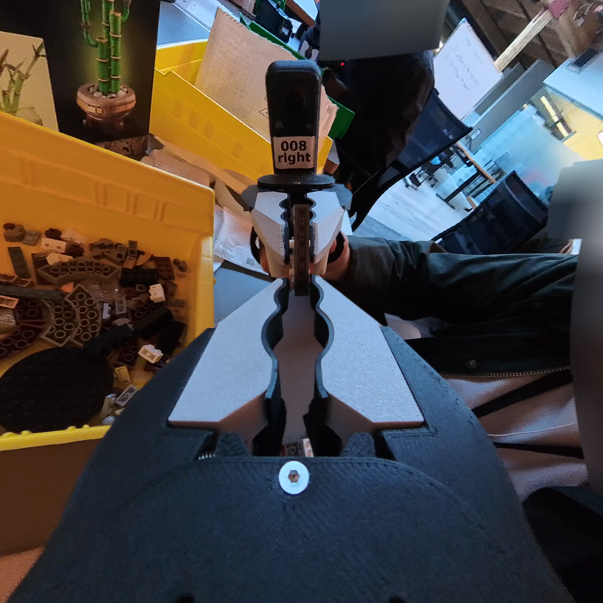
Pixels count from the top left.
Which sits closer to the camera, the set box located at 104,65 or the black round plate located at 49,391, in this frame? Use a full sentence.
The set box located at 104,65 and the black round plate located at 49,391 differ in depth, and the closer of them is the black round plate.
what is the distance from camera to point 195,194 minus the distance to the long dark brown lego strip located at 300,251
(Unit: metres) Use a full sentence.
The depth gap between the long dark brown lego strip located at 300,251 and the farther point 195,194 is 0.117m.
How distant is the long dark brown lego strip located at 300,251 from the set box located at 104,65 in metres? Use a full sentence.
Measured point to point, the set box located at 104,65 and the long dark brown lego strip located at 300,251 are 0.314m apart.
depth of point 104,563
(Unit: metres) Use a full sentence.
From where the picture was taken, point 104,563 is about 0.040m away.
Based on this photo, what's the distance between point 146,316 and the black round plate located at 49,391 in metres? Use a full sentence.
The distance from point 146,316 to the black round plate located at 49,391 is 0.083m.
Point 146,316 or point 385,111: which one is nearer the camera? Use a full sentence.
Point 146,316 and point 385,111 differ in depth, and the closer of them is point 146,316.
